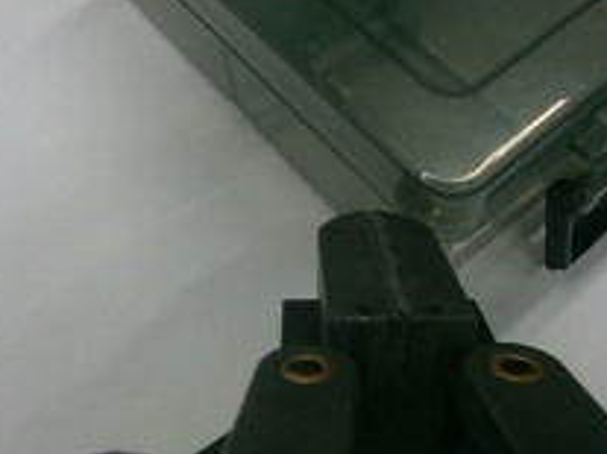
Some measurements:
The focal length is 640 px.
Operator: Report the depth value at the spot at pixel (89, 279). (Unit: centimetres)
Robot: approximately 14.1 cm
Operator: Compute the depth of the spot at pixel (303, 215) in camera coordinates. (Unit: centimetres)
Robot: approximately 14.4 cm
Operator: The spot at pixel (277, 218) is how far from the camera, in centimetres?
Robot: approximately 14.4 cm
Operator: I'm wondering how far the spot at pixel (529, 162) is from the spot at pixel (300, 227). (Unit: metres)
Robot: approximately 0.057 m
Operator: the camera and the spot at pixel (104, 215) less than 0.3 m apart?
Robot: yes
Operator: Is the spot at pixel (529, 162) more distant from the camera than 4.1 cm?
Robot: yes
